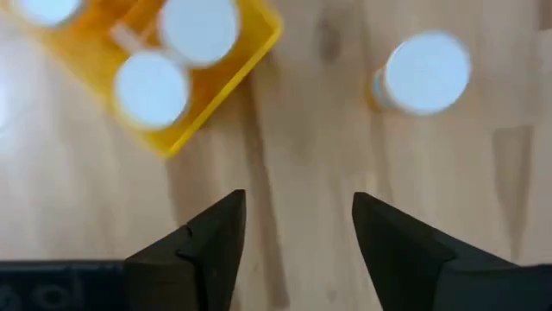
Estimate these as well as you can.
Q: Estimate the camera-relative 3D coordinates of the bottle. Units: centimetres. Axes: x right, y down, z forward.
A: (8.4, -4.8, 15.9)
